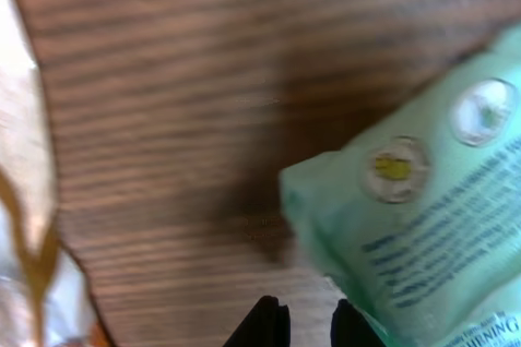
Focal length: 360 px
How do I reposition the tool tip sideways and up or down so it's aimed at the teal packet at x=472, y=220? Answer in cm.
3.4 right / 3.5 up
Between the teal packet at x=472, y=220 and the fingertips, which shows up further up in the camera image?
the teal packet at x=472, y=220
